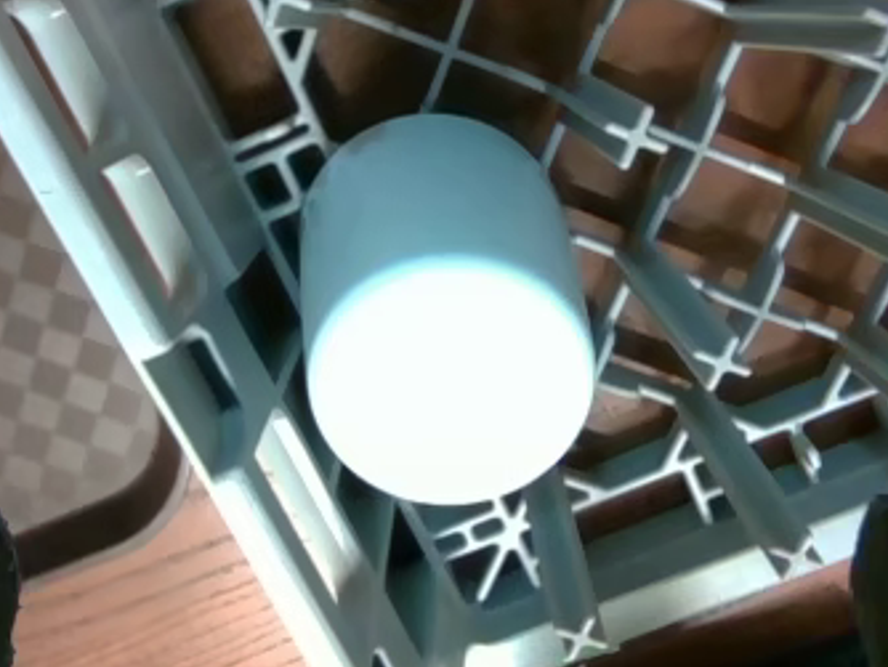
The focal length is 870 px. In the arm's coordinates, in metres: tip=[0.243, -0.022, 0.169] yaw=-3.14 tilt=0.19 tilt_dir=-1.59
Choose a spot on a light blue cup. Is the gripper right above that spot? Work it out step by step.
Light blue cup: at (450, 344)
Spot straight below the gripper: (415, 348)
Error right in the picture ≈ 0.007 m
Error up in the picture ≈ 0.001 m
Picture right, in the arm's axes = (cos(yaw), sin(yaw)) = (cos(-3.14), sin(-3.14)) = (-1.000, -0.002)
Picture up, in the arm's axes = (-sin(yaw), cos(yaw)) = (0.002, -1.000)
Move = error right * picture right + error up * picture up = 0.007 * (-1.000, -0.002) + 0.001 * (0.002, -1.000) = (-0.007, -0.001) m
New position = tip + move = (0.243, -0.022) + (-0.007, -0.001) = (0.236, -0.023) m
Distance to move = sqrt((-0.007)^2 + (-0.001)^2) = 0.007 m
Lined up (within 0.02 m)? 0.007 < 0.02, so yes
